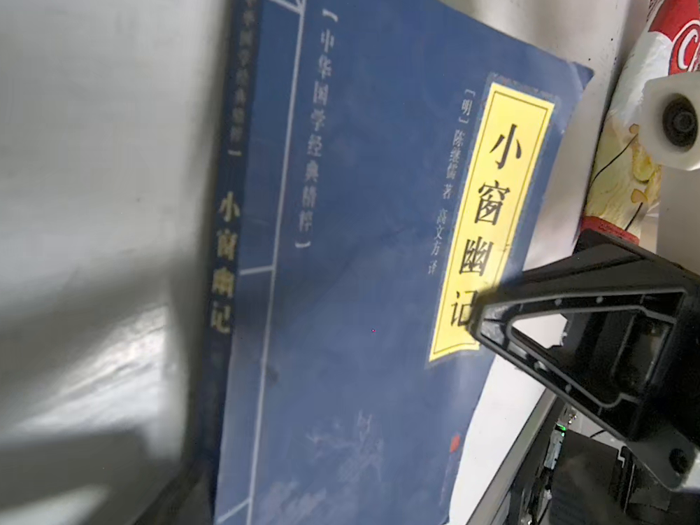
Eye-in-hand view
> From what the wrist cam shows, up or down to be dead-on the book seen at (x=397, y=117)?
Up
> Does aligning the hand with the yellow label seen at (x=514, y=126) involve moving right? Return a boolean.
True
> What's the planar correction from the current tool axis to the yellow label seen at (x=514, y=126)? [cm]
Right: 5.1 cm, up: 4.0 cm
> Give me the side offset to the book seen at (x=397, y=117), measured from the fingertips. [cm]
Right: 0.6 cm
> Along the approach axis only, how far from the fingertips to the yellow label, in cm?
10.3 cm
